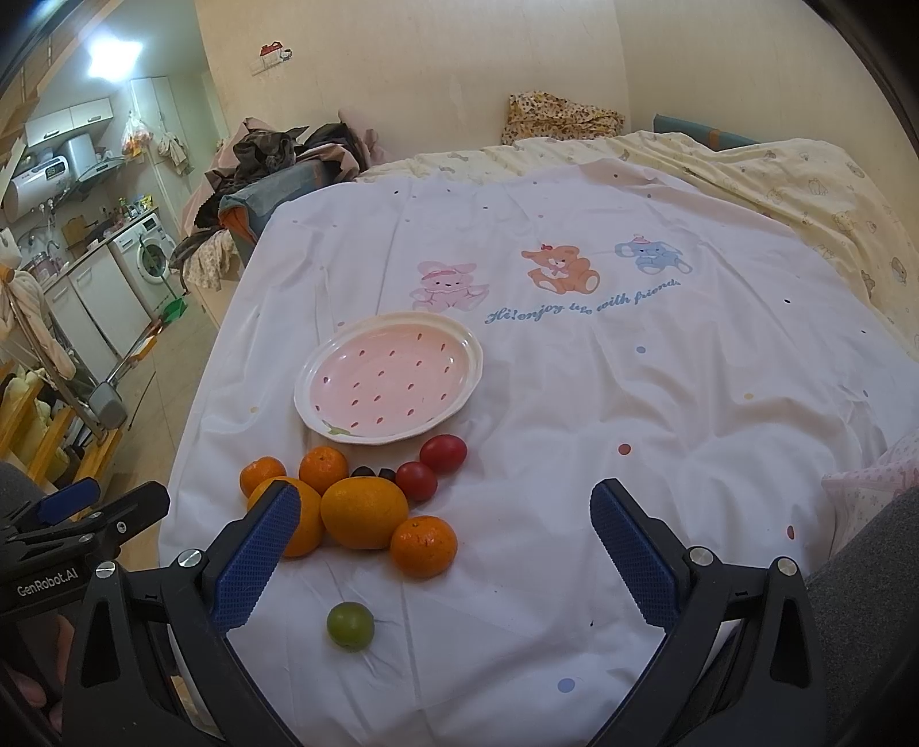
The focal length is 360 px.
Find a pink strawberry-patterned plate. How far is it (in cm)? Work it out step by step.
Pixel: (390, 377)
Endpoints: (295, 406), (481, 350)
Apparent size = √((481 − 295)² + (406 − 350)²) = 194 px
Real size ≈ 19.8 cm
Distance from the camera = focal length × real size ÷ apparent size = 360 × 19.8 ÷ 194 = 36.7 cm
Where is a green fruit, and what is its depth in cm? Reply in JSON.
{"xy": [349, 623], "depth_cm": 17.3}
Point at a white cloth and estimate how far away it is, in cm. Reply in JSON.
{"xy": [732, 366], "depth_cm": 27.2}
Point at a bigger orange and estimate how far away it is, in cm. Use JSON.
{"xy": [423, 546], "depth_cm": 20.3}
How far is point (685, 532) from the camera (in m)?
0.18
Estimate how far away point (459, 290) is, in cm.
48.1
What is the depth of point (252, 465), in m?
0.27
